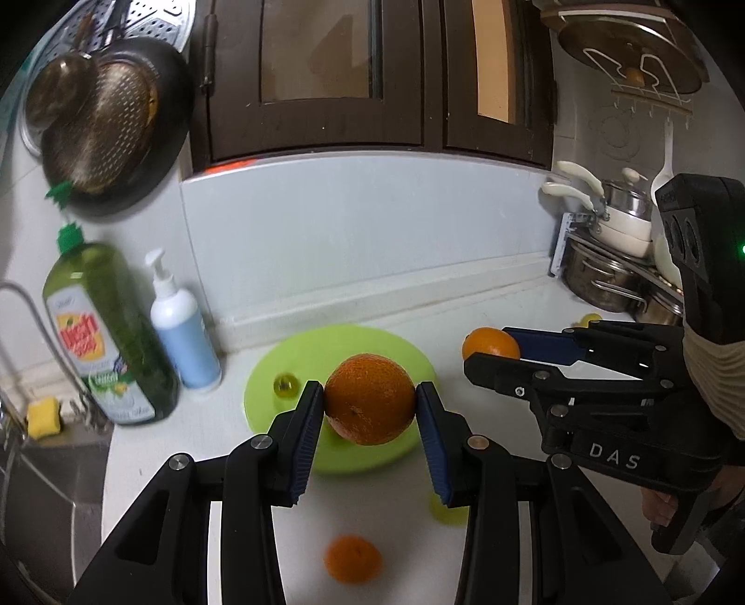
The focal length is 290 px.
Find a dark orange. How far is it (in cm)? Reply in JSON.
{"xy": [369, 399], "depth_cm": 10.9}
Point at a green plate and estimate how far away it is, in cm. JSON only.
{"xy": [298, 353], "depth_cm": 36.8}
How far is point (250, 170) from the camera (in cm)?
29.2
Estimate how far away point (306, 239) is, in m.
0.369
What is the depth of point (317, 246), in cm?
38.2
